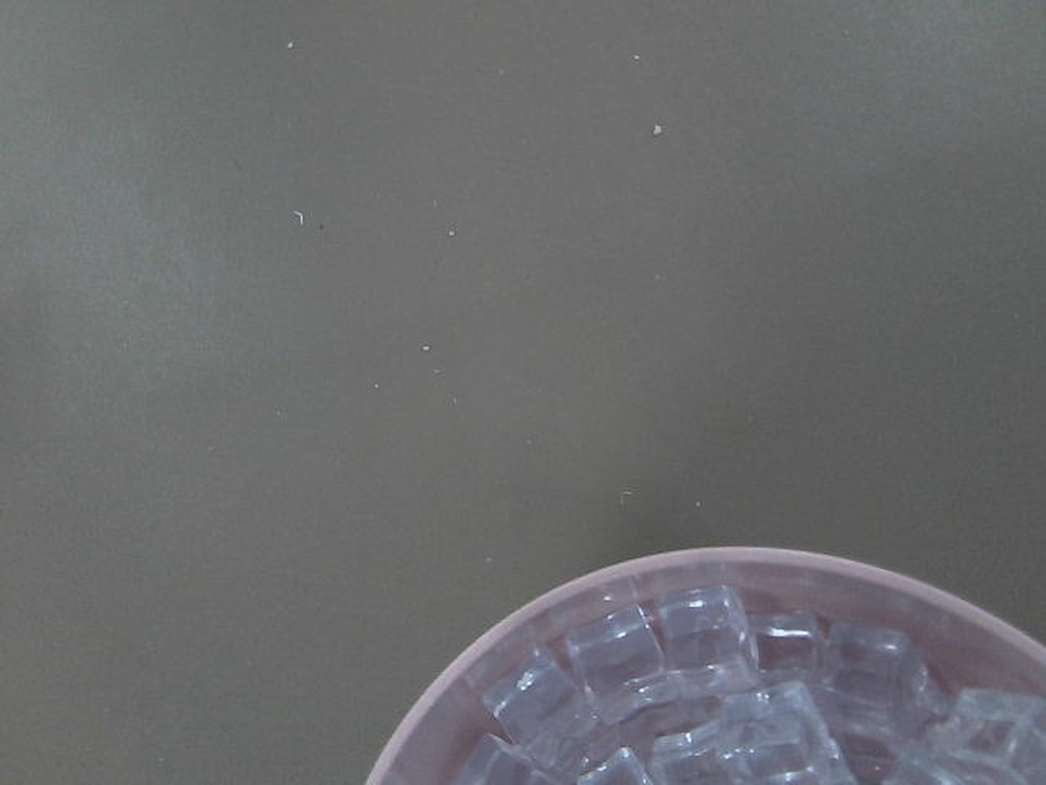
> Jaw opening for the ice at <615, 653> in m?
The width of the ice at <615, 653> is 0.024 m.
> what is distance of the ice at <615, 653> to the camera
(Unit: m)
The ice at <615, 653> is at a depth of 0.212 m.
